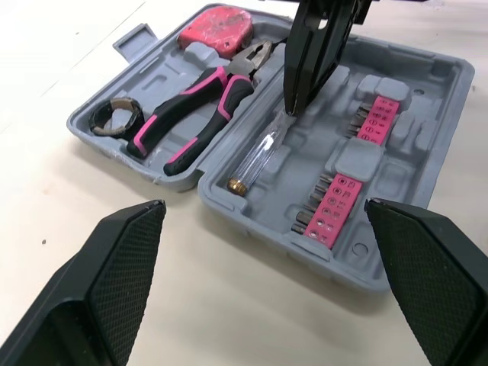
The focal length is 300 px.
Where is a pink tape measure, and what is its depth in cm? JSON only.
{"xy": [219, 23], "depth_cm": 28.6}
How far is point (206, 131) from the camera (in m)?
0.212
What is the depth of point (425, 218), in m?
0.074
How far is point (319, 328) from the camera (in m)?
0.150
